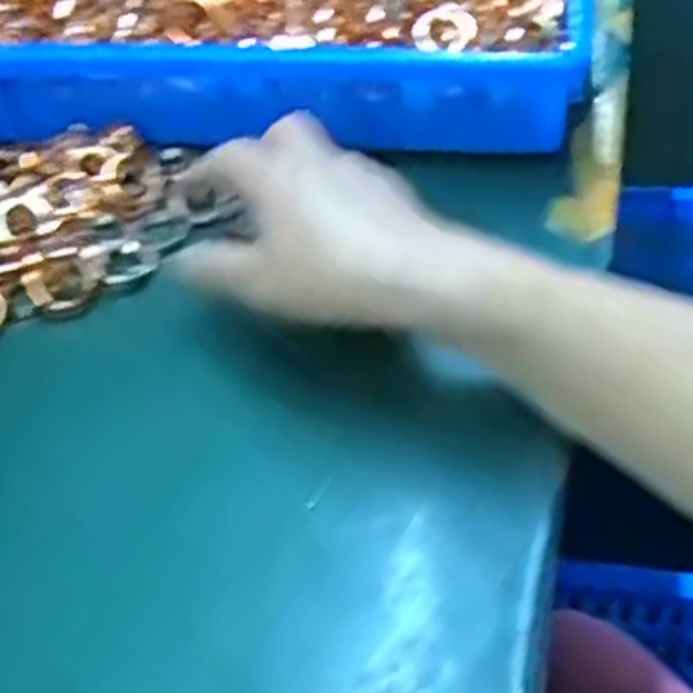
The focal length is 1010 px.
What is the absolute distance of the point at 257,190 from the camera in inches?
15.85

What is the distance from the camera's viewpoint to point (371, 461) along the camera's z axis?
40.9cm

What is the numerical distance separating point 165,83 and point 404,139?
125 mm

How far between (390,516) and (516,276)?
110mm

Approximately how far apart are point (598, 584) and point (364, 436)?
41.5 centimetres

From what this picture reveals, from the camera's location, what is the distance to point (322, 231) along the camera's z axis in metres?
0.38

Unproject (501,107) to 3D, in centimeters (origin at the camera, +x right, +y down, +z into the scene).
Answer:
(7.5, -11.7, 48.6)

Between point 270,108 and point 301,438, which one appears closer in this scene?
point 301,438

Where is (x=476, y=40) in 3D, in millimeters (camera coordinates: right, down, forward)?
(66, -156, 506)

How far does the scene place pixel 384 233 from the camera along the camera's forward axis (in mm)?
376

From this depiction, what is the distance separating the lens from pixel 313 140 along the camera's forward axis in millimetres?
432

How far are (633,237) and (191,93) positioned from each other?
672 mm

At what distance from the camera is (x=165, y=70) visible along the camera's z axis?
20.14 inches

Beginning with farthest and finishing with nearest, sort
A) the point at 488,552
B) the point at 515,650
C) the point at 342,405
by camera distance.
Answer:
the point at 342,405, the point at 488,552, the point at 515,650

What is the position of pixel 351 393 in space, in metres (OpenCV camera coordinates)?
(0.002, 0.019, 0.418)

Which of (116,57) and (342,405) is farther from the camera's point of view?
(116,57)

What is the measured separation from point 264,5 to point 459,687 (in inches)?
14.28

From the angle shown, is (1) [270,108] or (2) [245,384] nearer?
(2) [245,384]

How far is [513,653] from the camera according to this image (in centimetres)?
33.1

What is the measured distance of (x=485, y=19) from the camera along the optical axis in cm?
50.6

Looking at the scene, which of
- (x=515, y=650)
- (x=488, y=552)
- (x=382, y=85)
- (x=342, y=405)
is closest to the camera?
(x=515, y=650)

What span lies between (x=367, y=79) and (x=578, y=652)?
353 millimetres

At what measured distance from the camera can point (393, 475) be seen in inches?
15.82
